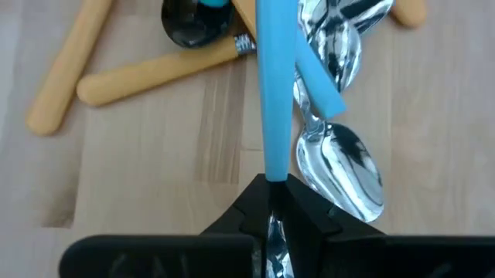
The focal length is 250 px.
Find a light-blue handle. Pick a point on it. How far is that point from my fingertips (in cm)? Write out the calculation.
Where the fingertips would meet: pixel (272, 182), depth ≈ 10.9 cm
Light-blue handle: pixel (327, 100), depth ≈ 14.2 cm
Ahead = object depth - fingertip depth = 14.2 - 10.9 = 3.3 cm
Right of the fingertips ≈ 3.4 cm
Down from the fingertips ≈ -4.1 cm
Straight-line distance = √(ahead² + right² + down²) = √(3.3² + 3.4² + (-4.1)²) = 6.3 cm
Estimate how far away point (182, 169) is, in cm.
14.8
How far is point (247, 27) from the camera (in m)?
0.150
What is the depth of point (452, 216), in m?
0.151
